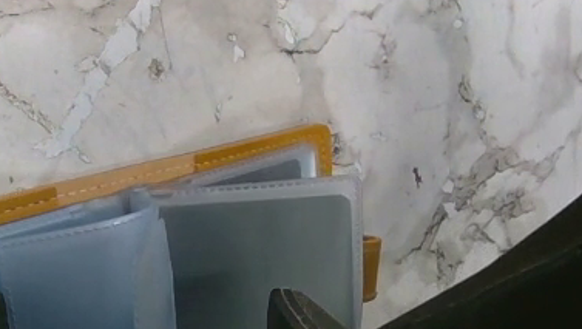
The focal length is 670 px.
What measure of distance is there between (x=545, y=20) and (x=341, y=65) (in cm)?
16.1

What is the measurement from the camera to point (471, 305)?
0.18 metres

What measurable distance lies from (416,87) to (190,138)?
11.6 centimetres

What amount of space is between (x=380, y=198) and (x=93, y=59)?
137 millimetres

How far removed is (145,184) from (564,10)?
0.27 m

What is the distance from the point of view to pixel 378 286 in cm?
27.1

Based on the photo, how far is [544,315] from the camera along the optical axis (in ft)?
0.59

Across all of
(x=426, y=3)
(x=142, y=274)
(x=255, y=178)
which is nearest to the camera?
(x=142, y=274)

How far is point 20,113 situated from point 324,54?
0.11 metres

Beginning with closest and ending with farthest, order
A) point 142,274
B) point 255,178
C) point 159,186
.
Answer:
point 142,274
point 159,186
point 255,178

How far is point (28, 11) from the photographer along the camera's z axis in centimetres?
14.8

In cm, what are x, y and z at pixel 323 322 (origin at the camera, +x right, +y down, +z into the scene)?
(0.6, 2.8, 12.0)

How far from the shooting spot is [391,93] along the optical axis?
26.2cm

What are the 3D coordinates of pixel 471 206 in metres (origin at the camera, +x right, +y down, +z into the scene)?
(0.080, 0.020, 0.320)

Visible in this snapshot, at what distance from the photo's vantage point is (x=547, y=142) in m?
0.37

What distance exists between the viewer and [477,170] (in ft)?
1.05

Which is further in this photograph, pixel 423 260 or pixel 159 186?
pixel 423 260

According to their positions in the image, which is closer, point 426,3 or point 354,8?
point 354,8

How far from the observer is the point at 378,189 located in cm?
26.2

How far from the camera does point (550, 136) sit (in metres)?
0.38

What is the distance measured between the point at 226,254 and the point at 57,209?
44mm

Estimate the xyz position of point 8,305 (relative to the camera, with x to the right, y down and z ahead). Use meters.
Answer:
(-0.063, 0.031, 0.139)

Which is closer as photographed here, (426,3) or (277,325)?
(277,325)
